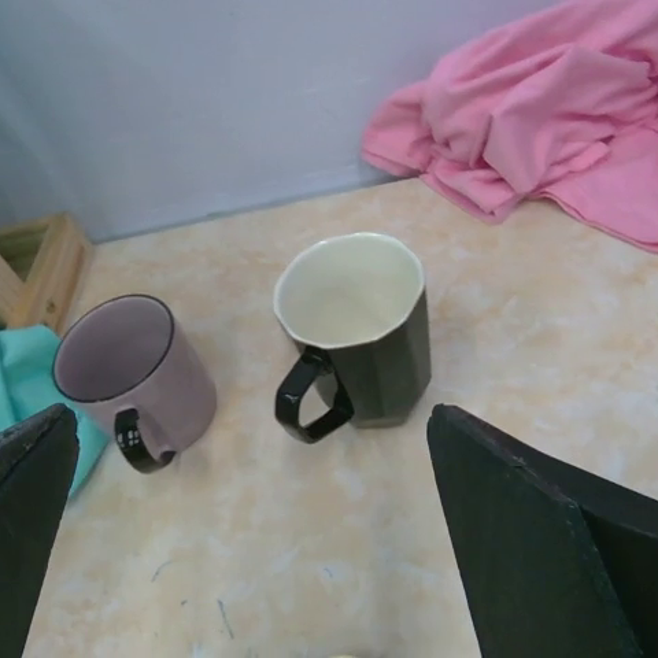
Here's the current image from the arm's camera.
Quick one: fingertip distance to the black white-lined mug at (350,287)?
22.5 cm away.

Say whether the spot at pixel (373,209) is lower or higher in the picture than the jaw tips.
In the picture, the spot at pixel (373,209) appears higher than the jaw tips.

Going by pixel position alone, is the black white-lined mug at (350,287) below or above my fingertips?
In the image, the black white-lined mug at (350,287) is above the fingertips.

